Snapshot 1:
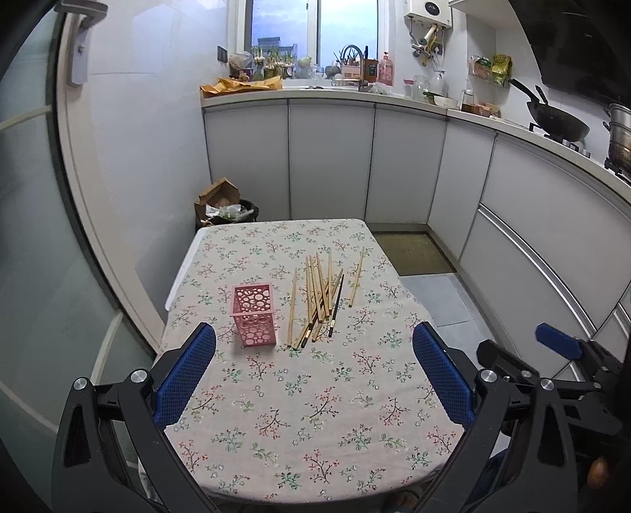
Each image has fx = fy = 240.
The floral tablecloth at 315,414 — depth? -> approx. 34.1 centimeters
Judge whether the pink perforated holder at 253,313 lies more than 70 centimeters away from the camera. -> no
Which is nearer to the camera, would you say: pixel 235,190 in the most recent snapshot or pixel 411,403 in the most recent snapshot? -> pixel 411,403 in the most recent snapshot
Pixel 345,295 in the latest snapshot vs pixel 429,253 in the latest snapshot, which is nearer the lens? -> pixel 345,295 in the latest snapshot
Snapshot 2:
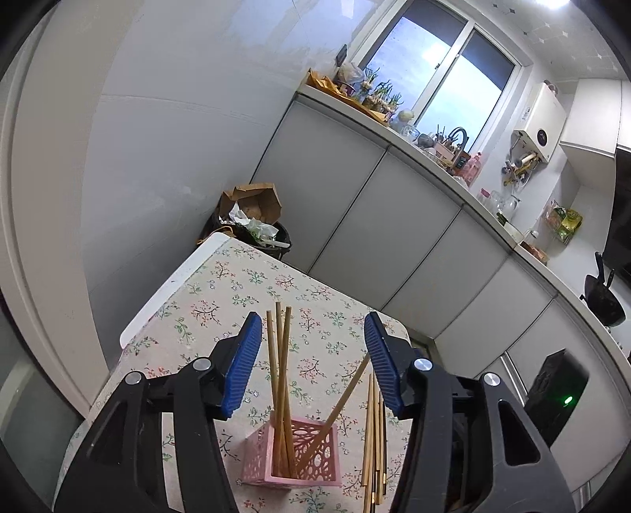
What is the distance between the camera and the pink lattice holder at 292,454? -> approx. 18.8 centimeters
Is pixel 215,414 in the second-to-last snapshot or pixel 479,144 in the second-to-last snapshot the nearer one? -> pixel 215,414 in the second-to-last snapshot
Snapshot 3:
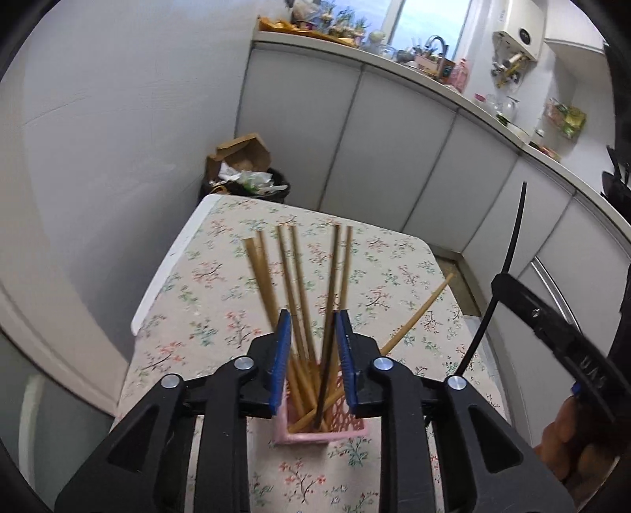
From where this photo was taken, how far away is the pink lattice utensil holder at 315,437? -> approx. 15.5 centimeters
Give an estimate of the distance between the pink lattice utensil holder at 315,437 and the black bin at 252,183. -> approx. 60.9 centimeters
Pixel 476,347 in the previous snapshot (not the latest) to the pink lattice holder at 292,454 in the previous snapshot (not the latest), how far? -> approx. 105.8 centimeters
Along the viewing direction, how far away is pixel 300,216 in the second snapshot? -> approx. 97.1 centimeters
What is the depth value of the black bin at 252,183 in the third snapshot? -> approx. 62.6 centimeters
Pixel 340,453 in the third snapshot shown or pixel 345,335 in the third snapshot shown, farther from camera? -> pixel 340,453 in the third snapshot shown
